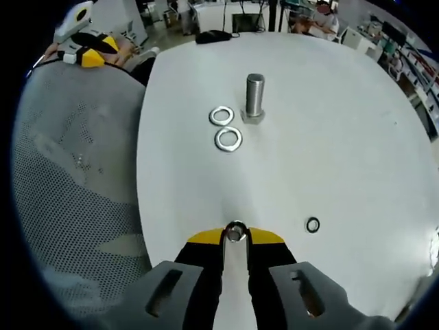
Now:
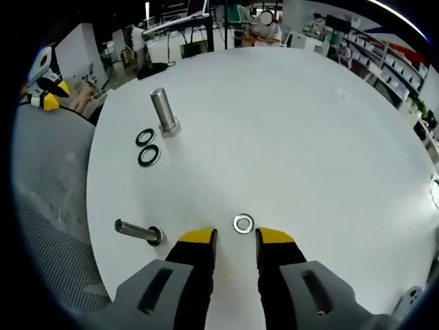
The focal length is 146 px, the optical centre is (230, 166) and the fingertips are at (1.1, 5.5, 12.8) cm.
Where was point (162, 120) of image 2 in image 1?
[248, 106]
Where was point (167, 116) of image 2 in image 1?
[256, 104]
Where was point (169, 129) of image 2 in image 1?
[254, 117]
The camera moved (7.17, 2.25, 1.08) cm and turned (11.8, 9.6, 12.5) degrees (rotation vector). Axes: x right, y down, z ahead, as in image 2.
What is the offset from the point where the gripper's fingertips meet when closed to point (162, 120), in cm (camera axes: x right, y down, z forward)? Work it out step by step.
Match in image 1: (248, 106)
Lens distortion: too large to triangulate
Depth: about 17.3 cm
Right of the camera: about -9.1 cm
Down from the camera: about -6.0 cm
Offset = (right, down, depth) - fingertips = (-9.1, -6.0, 17.3) - (1.1, 5.5, 12.8) = (-10.2, -11.5, 4.5) cm
Between the fingers? no
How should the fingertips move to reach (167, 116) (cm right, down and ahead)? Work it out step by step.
Match in image 1: (256, 104)
Lens distortion: too large to triangulate
Depth: about 17.0 cm
Right of the camera: about -8.1 cm
Down from the camera: about -6.4 cm
Offset = (right, down, depth) - fingertips = (-8.1, -6.4, 17.0) - (1.1, 5.5, 12.8) = (-9.2, -11.9, 4.2) cm
Between the fingers? no
